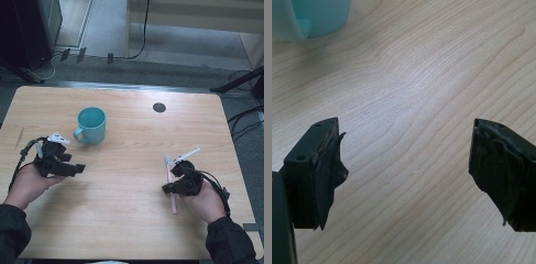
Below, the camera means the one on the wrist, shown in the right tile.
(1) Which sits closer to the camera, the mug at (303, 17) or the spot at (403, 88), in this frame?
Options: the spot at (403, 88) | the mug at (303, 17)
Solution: the mug at (303, 17)
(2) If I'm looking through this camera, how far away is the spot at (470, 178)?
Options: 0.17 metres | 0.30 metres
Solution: 0.17 metres
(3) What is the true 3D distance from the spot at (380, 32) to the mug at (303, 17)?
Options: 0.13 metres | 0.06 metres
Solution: 0.06 metres
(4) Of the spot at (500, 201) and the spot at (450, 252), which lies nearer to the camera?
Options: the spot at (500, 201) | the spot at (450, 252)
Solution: the spot at (500, 201)
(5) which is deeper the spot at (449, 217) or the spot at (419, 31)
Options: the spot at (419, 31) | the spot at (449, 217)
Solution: the spot at (419, 31)
